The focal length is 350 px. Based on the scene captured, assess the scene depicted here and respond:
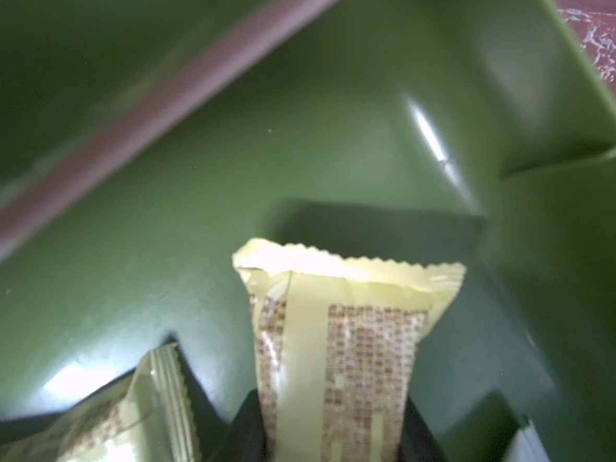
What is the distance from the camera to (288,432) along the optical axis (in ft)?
0.248

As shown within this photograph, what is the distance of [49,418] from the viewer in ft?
0.375

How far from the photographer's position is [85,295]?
114mm

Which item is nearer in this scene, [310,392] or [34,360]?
[310,392]

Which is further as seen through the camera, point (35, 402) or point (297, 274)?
point (35, 402)

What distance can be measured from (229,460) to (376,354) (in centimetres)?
3.5

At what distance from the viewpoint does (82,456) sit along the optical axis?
0.315 ft

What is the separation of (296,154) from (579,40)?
188 millimetres

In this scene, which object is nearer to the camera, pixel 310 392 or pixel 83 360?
pixel 310 392

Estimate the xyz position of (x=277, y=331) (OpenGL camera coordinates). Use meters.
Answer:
(-0.006, -0.020, -0.076)

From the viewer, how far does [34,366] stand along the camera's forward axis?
0.373 ft

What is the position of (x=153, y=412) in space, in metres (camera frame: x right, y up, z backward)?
(-0.043, -0.047, -0.104)

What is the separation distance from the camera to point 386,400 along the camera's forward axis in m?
0.074

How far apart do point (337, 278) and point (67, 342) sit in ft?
0.299

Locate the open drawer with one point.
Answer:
(591, 279)

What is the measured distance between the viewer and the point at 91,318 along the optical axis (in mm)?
115

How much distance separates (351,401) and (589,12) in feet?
0.767

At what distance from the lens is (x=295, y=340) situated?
76 millimetres
